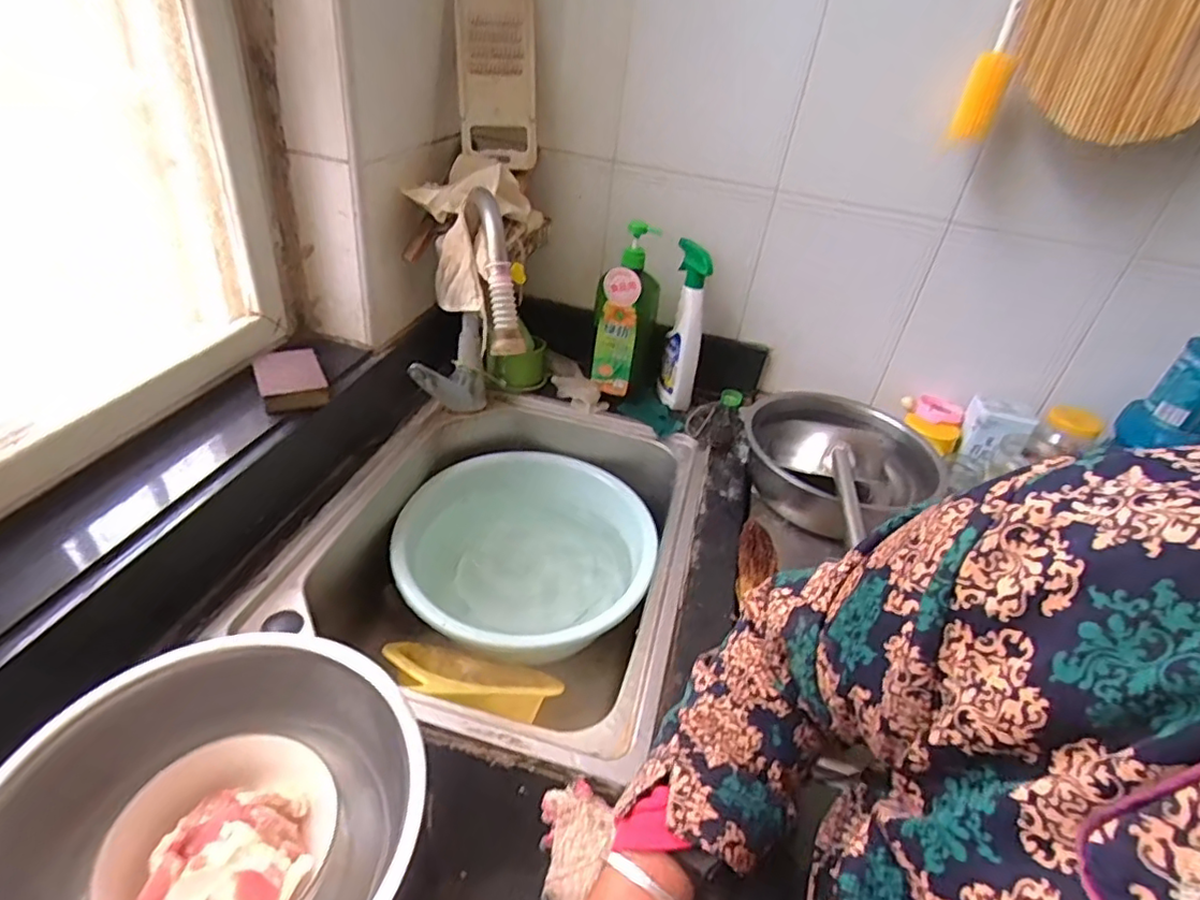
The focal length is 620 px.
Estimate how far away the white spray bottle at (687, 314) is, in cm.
101.9
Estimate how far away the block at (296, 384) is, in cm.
76.5
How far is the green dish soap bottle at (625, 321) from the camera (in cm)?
99.3
